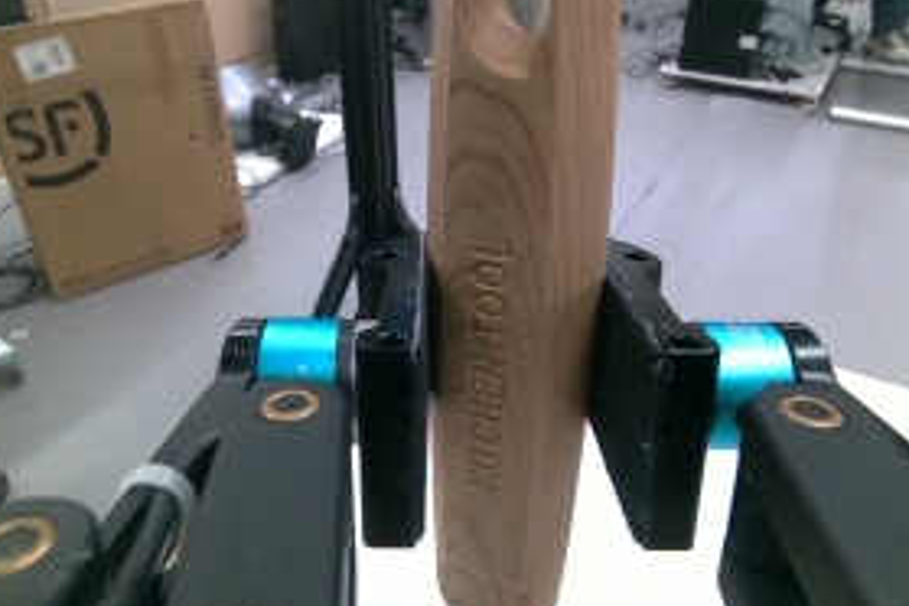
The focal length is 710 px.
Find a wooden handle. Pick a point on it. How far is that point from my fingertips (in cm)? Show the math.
Where the fingertips would meet: pixel (497, 307), depth ≈ 11.4 cm
Wooden handle: pixel (526, 83), depth ≈ 8.3 cm
Forward = object depth - fingertip depth = 8.3 - 11.4 = -3.1 cm
Right of the fingertips ≈ 0.1 cm
Down from the fingertips ≈ -2.8 cm
Total distance = √(forward² + right² + down²) = √((-3.1)² + 0.1² + (-2.8)²) = 4.2 cm
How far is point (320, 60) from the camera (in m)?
3.123
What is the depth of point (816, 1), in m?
3.151
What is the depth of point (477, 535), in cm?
11.2
